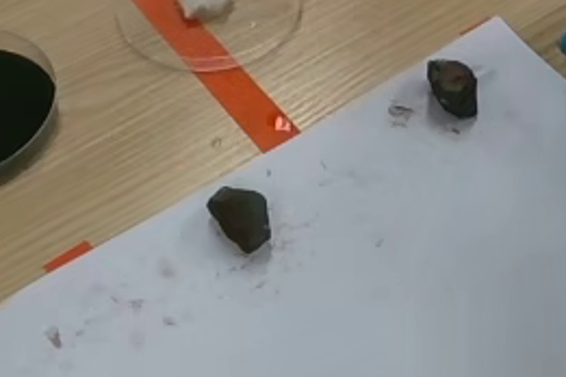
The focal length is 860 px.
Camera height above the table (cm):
29.4
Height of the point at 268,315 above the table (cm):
0.0
